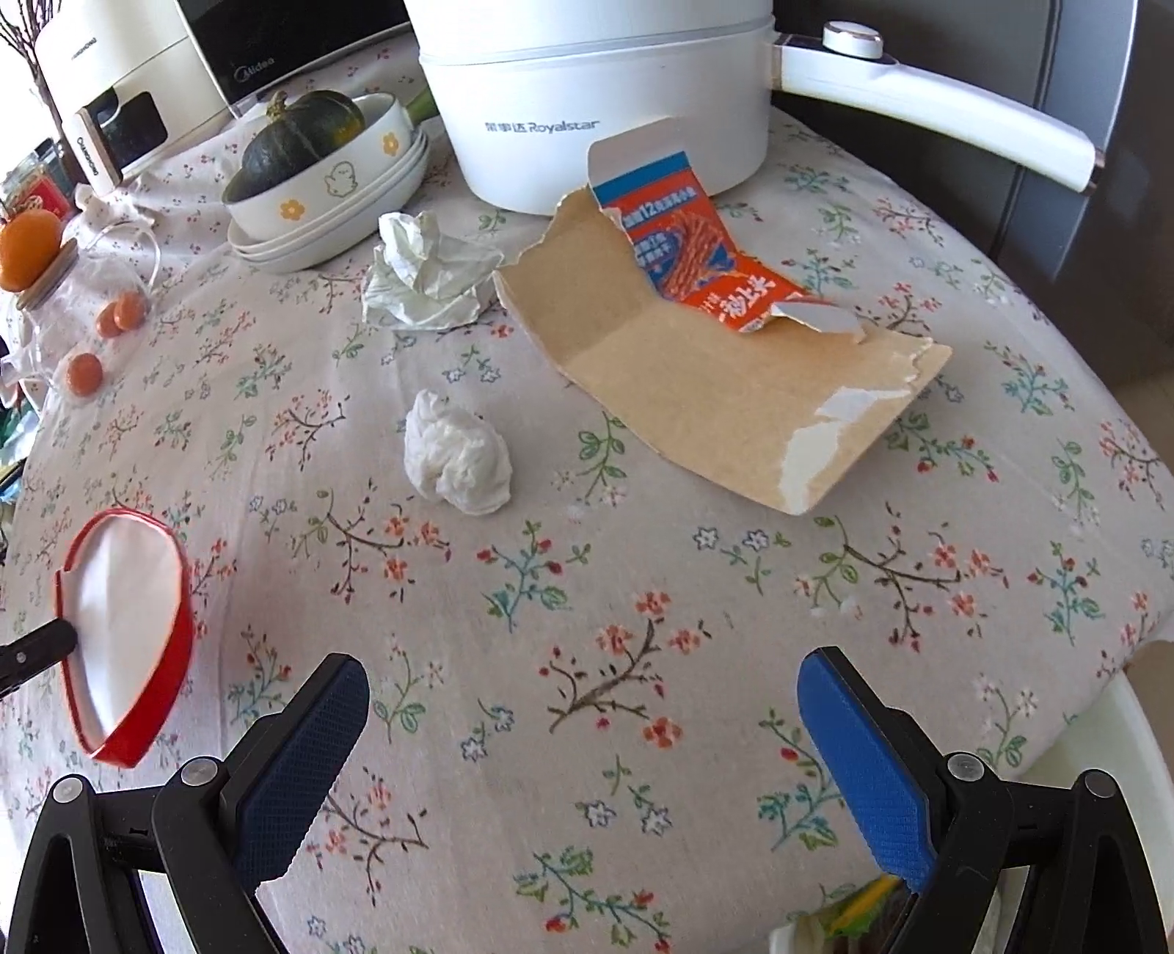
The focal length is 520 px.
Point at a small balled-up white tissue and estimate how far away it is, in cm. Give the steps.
Pixel: (459, 461)
Edges: (435, 500), (478, 417)
Span in pixels = √((478 − 435)² + (500 − 417)²) = 93 px
Actual span ≈ 3.7 cm
Distance from the camera = focal length × actual span / span in pixels = 520 × 3.7 / 93 = 20.7 cm
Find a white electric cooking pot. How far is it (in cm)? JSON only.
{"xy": [602, 96], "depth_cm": 21.4}
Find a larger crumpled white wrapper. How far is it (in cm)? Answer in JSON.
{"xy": [429, 274], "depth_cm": 23.0}
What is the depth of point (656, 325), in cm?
23.2
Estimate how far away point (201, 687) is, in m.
0.17
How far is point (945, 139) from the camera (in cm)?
30.7
